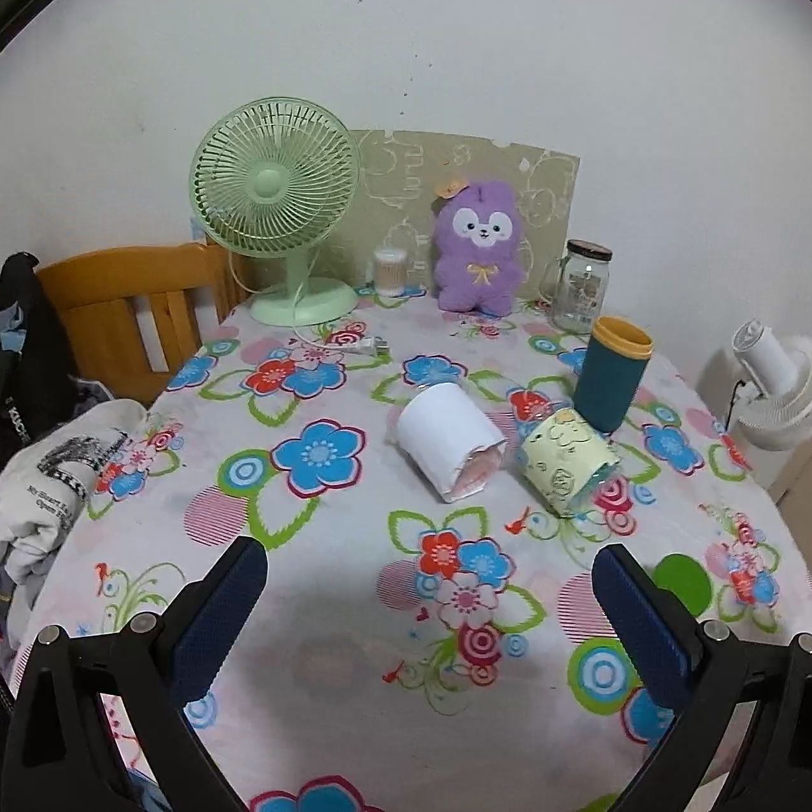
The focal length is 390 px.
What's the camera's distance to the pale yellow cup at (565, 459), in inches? 10.6 in
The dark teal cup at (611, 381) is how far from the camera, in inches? 13.7 in
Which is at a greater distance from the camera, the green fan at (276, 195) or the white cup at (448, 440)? the green fan
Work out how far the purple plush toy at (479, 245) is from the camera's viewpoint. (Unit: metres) 0.533 m
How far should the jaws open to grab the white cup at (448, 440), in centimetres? 6.3 cm
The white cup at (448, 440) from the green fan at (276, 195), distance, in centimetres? 35.1 cm
